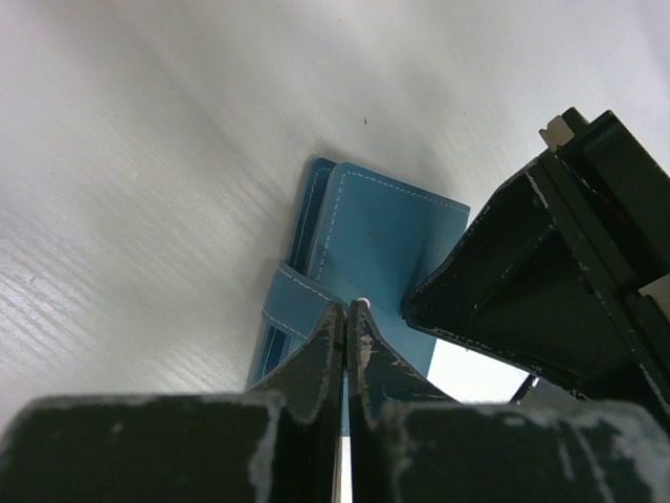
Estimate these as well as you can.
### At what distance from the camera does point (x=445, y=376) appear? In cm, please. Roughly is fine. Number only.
23

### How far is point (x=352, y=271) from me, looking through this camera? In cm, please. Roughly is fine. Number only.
17

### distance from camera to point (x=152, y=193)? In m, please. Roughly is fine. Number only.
0.16

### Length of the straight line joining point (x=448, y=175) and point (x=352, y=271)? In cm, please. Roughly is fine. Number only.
7

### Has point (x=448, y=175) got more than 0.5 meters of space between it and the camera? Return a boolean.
False

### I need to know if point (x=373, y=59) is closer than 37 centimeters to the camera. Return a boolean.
True

